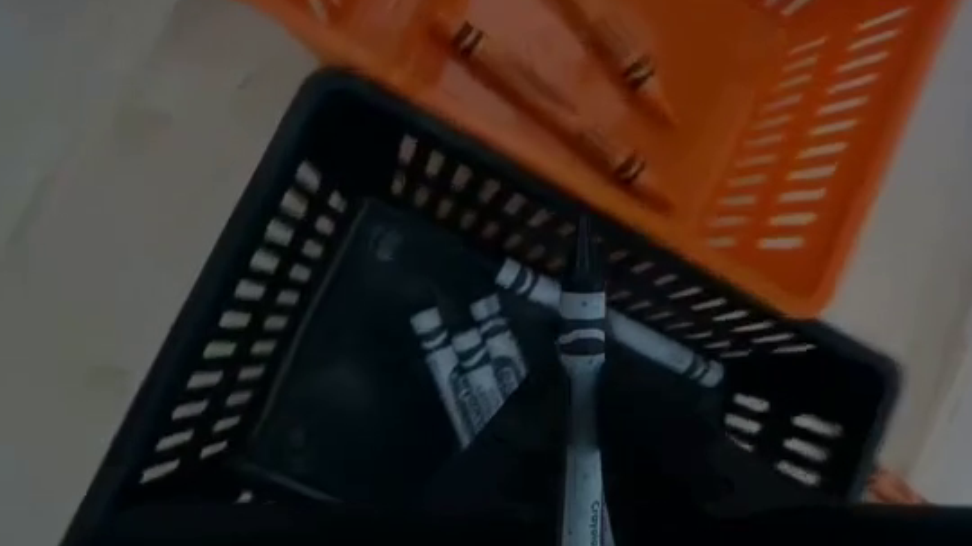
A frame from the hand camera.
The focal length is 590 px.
[request] To centre the orange tray seen at (x=789, y=38), which direction would be counterproductive to pan, right or left?
[reply] Left.
[request] Trimming the picture strip by strip from its top, does the orange crayon seen at (x=492, y=60) survive longer than the thin grey-white paper-wrapped crayon seen at (x=508, y=361)?
[reply] No.
